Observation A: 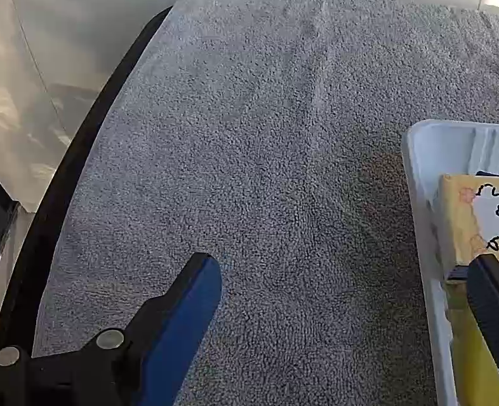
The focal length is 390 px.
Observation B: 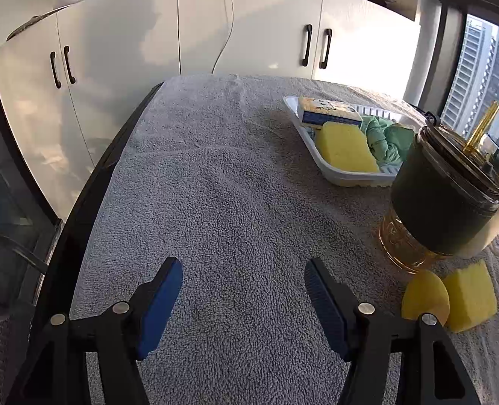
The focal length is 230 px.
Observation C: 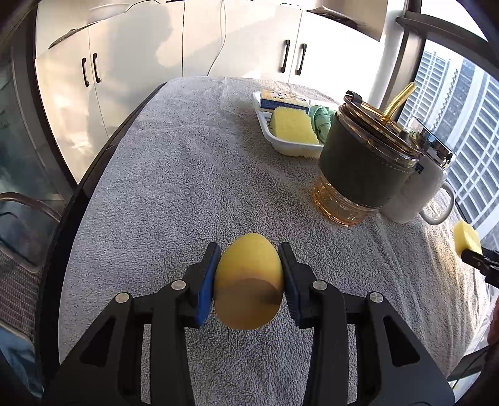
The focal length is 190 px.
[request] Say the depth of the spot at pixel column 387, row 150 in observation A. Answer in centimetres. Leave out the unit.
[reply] 25.0
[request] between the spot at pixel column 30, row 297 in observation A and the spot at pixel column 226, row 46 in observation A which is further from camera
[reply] spot at pixel column 226, row 46 in observation A
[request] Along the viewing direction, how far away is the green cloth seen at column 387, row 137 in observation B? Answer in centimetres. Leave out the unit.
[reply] 25.3
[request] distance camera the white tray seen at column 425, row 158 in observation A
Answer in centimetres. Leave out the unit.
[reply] 21.9
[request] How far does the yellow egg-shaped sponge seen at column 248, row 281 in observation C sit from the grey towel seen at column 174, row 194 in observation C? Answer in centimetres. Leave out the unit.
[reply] 13.3
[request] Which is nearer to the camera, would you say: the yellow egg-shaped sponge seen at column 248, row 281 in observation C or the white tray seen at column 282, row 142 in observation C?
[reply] yellow egg-shaped sponge
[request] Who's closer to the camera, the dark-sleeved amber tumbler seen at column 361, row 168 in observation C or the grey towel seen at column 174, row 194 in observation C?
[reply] dark-sleeved amber tumbler
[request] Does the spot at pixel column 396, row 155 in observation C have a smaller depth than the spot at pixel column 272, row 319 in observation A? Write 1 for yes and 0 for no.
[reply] 1
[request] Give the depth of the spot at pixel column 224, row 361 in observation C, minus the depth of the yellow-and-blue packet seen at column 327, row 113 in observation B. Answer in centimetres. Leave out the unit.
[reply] -14.2
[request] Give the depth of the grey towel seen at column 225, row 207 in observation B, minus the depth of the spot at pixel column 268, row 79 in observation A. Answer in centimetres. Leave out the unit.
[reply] -10.5
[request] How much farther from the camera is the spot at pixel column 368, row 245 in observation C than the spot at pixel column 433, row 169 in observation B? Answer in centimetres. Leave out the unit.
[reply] 5.9
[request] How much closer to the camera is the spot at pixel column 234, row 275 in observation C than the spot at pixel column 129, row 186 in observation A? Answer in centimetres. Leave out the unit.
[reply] 16.7
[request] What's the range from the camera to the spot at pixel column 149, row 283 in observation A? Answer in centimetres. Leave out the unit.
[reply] 21.3
